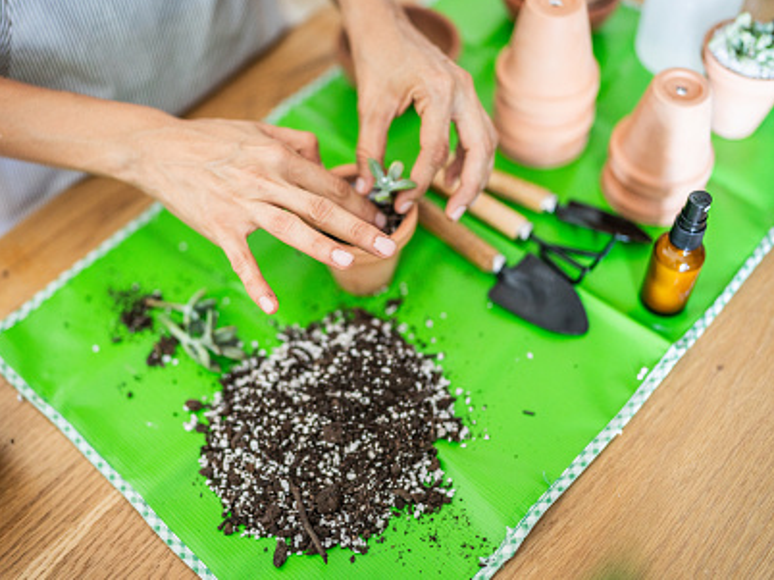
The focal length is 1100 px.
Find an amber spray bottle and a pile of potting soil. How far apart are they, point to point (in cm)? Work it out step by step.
Amber spray bottle: pixel (676, 259), depth: about 73.3 cm
Pile of potting soil: pixel (328, 436), depth: about 71.9 cm
Difference in the image plane: about 25.9 cm
Depth difference = 73.3 - 71.9 = 1.4 cm
Straight-line distance = sqrt(difference in the image plane^2 + depth difference^2) = sqrt(25.9^2 + 1.4^2) = 25.9 cm
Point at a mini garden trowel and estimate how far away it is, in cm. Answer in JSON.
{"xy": [516, 280], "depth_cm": 78.6}
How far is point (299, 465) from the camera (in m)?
0.72
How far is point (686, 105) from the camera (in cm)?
74.7
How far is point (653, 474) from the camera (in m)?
0.70
